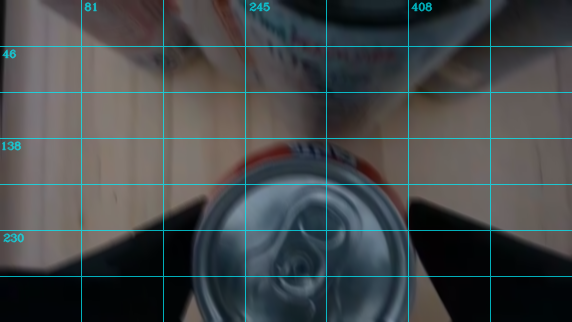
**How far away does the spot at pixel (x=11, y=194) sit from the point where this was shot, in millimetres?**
roughly 200 mm

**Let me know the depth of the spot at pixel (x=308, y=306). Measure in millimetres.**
roughly 82 mm

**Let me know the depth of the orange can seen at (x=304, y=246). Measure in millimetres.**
roughly 83 mm

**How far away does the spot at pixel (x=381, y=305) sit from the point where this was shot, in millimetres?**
roughly 82 mm

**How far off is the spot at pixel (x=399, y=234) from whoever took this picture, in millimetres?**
roughly 82 mm

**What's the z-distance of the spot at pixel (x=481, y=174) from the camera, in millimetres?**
roughly 181 mm

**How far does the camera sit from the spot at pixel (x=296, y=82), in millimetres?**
roughly 68 mm

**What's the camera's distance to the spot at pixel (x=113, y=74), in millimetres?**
roughly 203 mm

